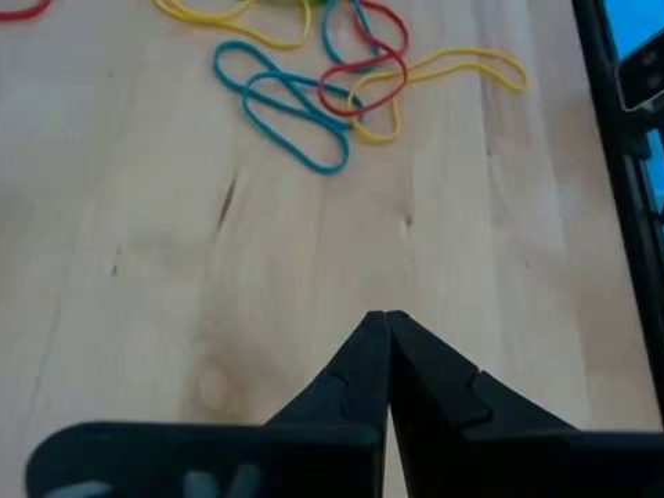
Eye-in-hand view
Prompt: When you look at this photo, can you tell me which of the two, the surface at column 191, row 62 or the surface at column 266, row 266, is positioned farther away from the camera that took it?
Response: The surface at column 191, row 62.

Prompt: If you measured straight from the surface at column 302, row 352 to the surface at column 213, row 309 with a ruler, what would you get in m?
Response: 0.040 m.

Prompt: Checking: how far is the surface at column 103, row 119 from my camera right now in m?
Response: 0.195 m.

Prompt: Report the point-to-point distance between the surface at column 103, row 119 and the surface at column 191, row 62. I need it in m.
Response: 0.053 m.

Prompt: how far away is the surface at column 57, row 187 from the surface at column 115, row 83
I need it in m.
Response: 0.058 m.

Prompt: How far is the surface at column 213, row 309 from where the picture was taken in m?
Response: 0.178 m.

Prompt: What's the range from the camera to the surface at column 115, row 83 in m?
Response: 0.204 m.

